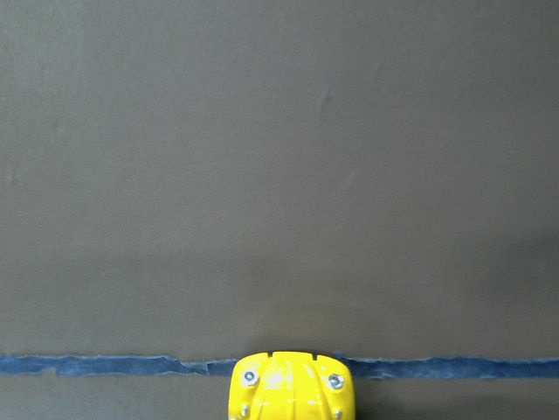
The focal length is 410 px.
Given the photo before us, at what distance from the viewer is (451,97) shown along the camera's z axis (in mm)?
147

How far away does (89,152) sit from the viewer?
0.157 metres

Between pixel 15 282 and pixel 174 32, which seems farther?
pixel 15 282

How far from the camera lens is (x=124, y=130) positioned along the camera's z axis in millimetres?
155

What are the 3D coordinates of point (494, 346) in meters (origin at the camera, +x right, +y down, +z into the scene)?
(0.087, 0.054, 0.164)

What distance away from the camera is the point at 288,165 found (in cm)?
15.4

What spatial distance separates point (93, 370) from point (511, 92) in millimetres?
200

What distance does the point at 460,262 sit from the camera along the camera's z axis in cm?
15.8

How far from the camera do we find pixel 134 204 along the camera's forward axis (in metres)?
0.160

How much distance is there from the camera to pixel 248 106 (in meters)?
0.151

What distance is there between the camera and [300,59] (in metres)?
0.147

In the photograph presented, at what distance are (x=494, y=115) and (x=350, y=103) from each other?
0.171ft

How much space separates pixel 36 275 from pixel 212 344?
0.078 metres

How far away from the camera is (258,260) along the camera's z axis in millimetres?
162

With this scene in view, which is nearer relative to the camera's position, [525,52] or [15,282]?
[525,52]

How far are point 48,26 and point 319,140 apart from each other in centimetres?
10.8

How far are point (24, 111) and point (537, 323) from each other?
8.55 inches

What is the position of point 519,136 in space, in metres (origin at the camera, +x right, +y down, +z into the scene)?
(0.087, -0.028, 0.148)

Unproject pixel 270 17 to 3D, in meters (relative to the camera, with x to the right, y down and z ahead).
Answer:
(-0.003, -0.069, 0.145)

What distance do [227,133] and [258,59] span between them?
0.094ft
